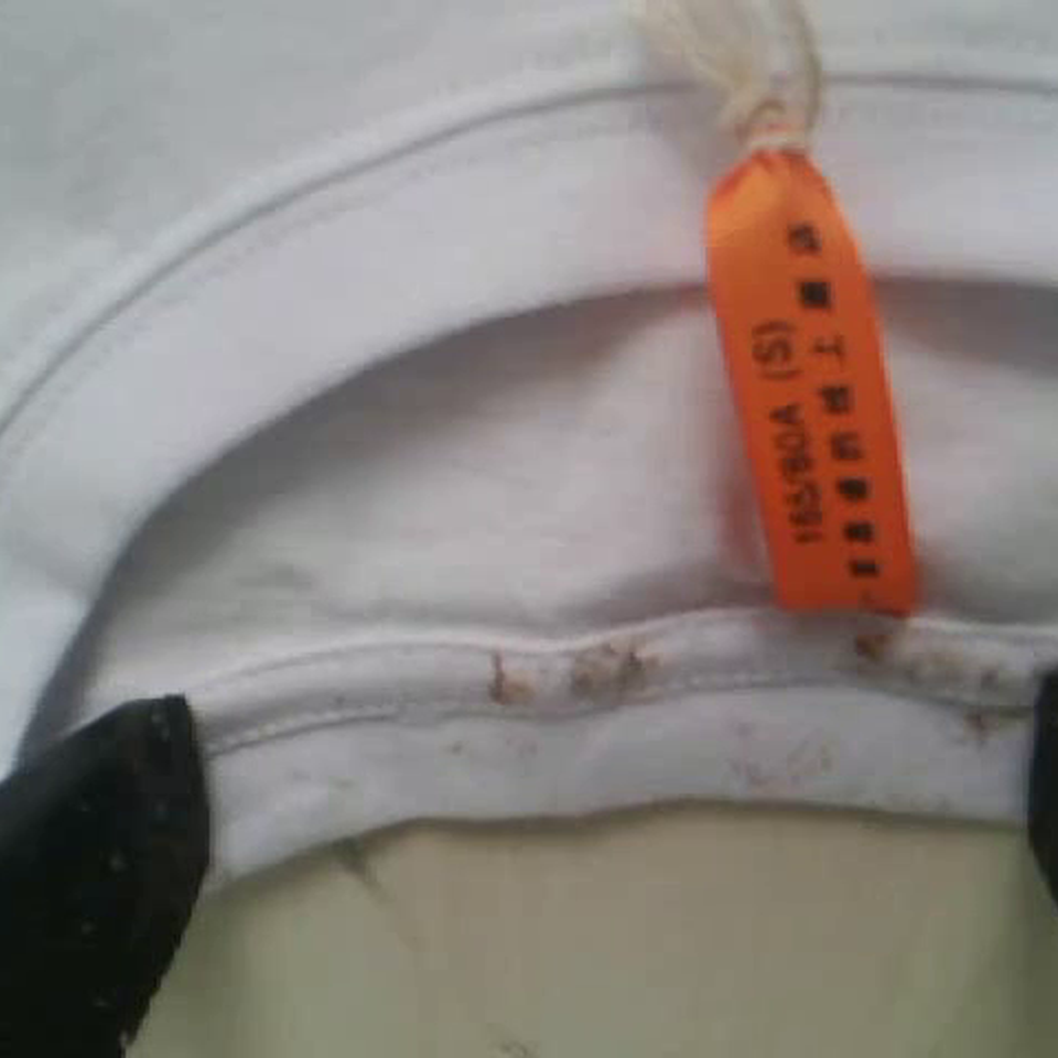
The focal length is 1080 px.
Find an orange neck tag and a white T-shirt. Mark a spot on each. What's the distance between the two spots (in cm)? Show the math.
Orange neck tag: pixel (790, 281), depth ≈ 8.8 cm
White T-shirt: pixel (318, 417), depth ≈ 9.9 cm
Difference in the image plane ≈ 4.2 cm
Depth difference = 9.9 - 8.8 = 1.1 cm
Total distance = √(difference in the image plane² + depth difference²) = √(4.2² + 1.1²) = 4.3 cm
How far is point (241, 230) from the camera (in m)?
0.094
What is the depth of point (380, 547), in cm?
10.5
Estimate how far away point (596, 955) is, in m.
0.124
